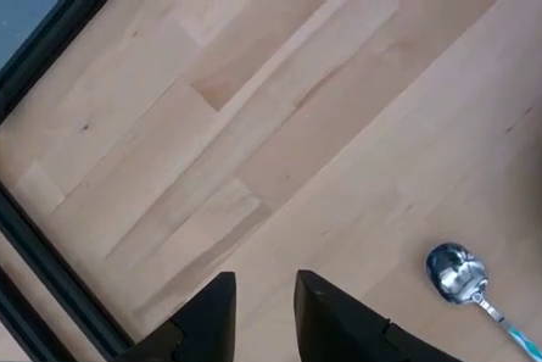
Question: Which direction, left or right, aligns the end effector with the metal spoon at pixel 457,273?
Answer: Right.

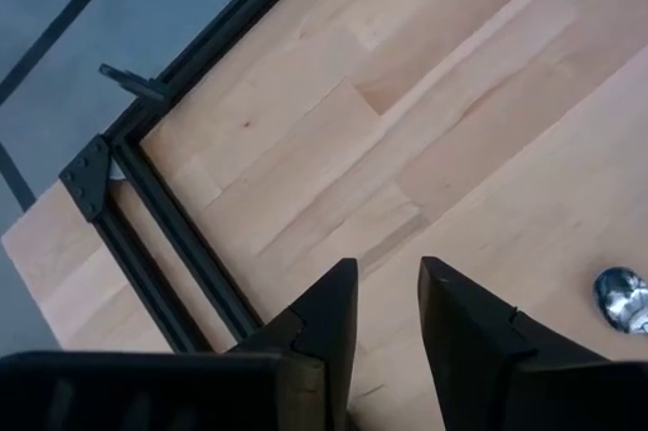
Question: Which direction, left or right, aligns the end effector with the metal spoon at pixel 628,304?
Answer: Right.

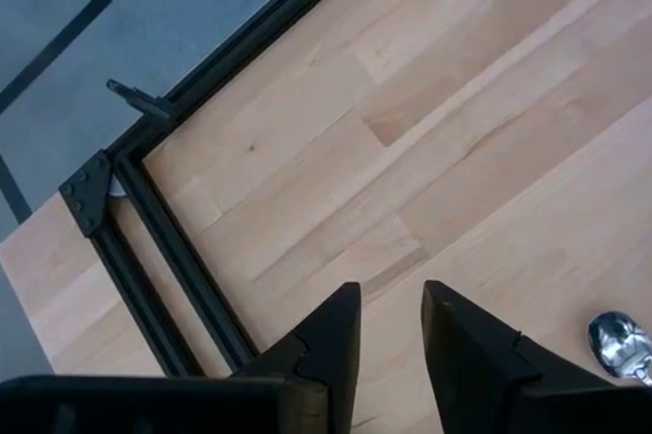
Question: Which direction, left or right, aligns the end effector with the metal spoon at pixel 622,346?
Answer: Right.

